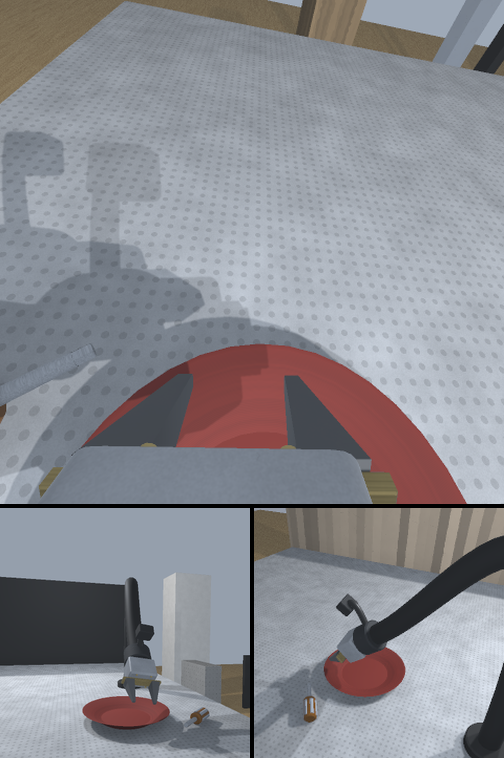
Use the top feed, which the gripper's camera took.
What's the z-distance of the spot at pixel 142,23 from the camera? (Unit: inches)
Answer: 21.7 in
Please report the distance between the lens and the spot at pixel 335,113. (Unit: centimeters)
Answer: 43.3 cm
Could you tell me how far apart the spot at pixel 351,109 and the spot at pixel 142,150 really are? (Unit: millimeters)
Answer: 335 mm
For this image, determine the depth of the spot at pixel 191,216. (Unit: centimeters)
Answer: 26.4 cm
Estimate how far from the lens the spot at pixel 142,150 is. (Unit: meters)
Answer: 0.314 m
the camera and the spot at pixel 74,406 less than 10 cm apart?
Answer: nope
